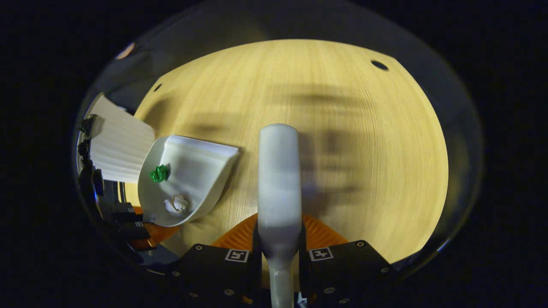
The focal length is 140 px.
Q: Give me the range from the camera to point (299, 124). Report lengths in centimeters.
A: Approximately 20.0 centimeters.
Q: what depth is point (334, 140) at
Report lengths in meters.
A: It's roughly 0.186 meters from the lens.
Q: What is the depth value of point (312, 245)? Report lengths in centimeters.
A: Point (312, 245) sits about 8.0 centimeters away.
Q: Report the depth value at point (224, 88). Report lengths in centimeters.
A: The camera is 24.7 centimeters from point (224, 88).
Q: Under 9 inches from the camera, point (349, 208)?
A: yes
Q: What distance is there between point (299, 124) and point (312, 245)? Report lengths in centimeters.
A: I get 17.8 centimeters.
